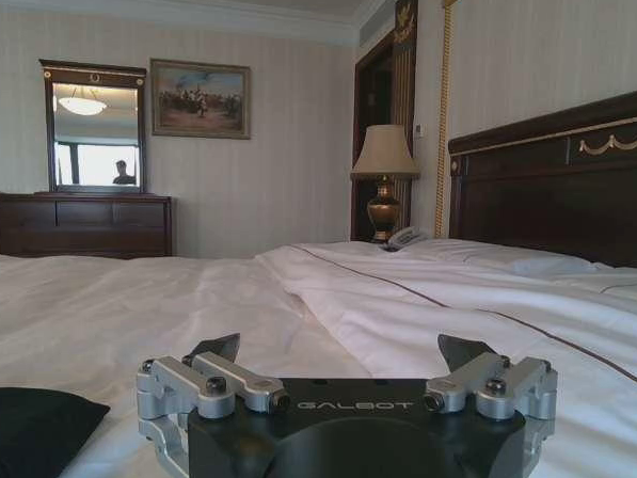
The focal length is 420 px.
Operator: How far back from the lens is the surface at (129,13)?
a) 1.55 m
b) 0.72 m
c) 7.12 m
d) 3.32 m
Robot: d) 3.32 m
Operator: Tell me the distance between the surface at (257,340) and the surface at (631,161).
a) 2.69 m
b) 1.27 m
Robot: b) 1.27 m
Operator: How far into the scene is the surface at (233,208), counting from the camera?
a) 3.66 m
b) 6.47 m
Robot: a) 3.66 m
Operator: Could you work out the distance between the surface at (129,13) and the surface at (233,208)?
a) 1.73 m
b) 0.80 m
Robot: a) 1.73 m
Operator: Which has the lower depth value, the surface at (436,121) or the surface at (257,340)?
a) the surface at (257,340)
b) the surface at (436,121)
Robot: a) the surface at (257,340)
Operator: Out of the surface at (563,127) and the surface at (631,161), which is closer in?
a) the surface at (563,127)
b) the surface at (631,161)
Robot: b) the surface at (631,161)
Operator: For this image, determine the depth of the surface at (154,328).
a) 0.75 m
b) 0.45 m
Robot: a) 0.75 m
